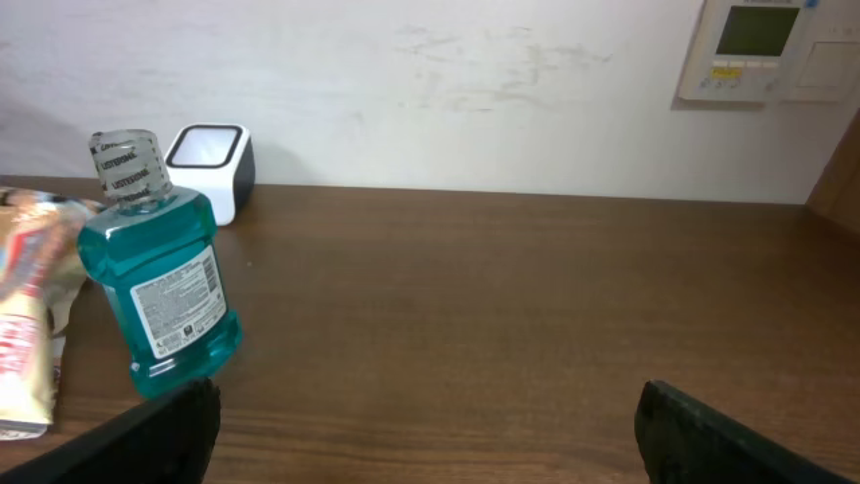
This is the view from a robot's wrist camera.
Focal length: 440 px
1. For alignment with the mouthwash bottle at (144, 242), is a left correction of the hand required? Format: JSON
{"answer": true}
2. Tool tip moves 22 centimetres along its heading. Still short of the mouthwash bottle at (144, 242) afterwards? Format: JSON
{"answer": false}
